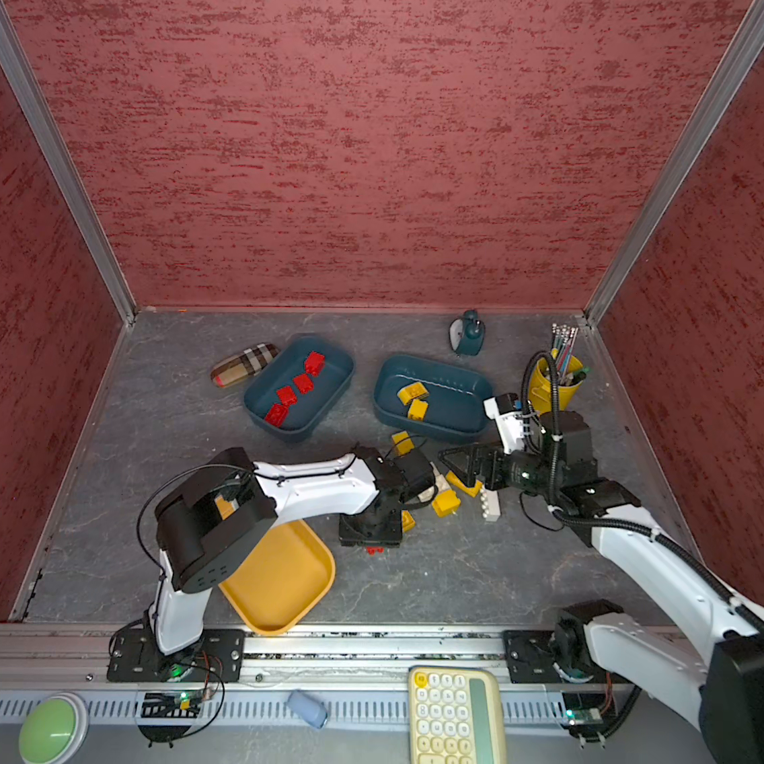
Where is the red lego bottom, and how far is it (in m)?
(315, 362), 1.107 m
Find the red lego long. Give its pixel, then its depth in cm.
(277, 412), 101.9 cm
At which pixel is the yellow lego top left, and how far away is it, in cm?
(416, 391), 107.5 cm
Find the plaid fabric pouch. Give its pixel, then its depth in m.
(243, 364), 1.096 m
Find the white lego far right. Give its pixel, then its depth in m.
(489, 499), 0.906 m
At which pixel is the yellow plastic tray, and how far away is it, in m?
(279, 583), 0.836 m
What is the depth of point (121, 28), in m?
0.79
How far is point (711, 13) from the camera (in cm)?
78.7
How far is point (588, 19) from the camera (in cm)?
78.4
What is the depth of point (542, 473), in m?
0.70
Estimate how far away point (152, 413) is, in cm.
105.0
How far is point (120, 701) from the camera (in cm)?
71.4
